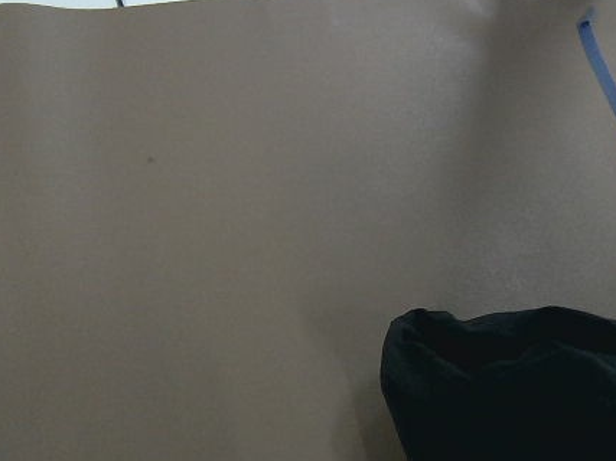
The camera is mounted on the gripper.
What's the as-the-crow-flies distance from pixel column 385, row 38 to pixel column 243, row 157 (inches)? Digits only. 5
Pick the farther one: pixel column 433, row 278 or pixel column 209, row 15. pixel column 209, row 15
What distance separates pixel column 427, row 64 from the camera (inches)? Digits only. 16
